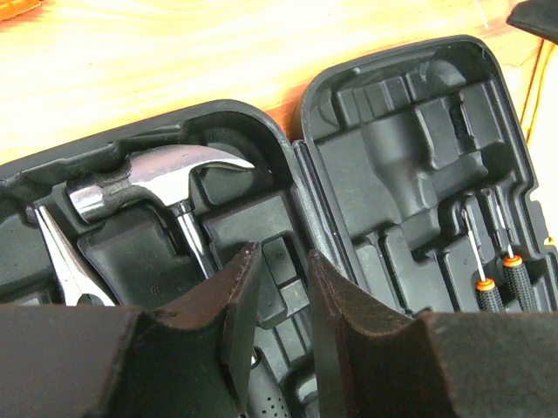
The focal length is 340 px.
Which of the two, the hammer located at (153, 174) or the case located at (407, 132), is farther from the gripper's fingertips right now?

The case.

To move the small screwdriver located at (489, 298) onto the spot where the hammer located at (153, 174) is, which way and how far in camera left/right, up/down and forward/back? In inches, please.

Left 7.2 inches, up 2.7 inches, back 2.7 inches.

